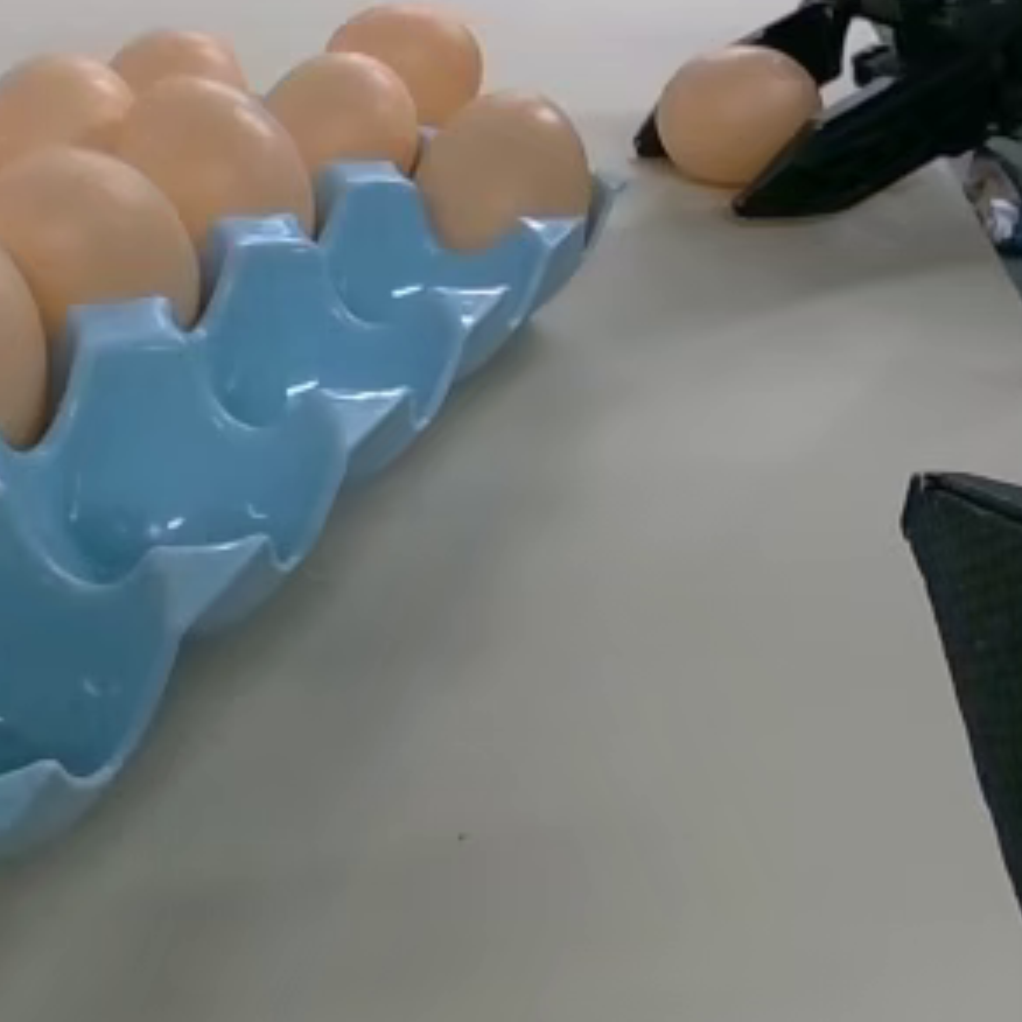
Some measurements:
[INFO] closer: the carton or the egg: carton
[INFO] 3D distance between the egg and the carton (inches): 10
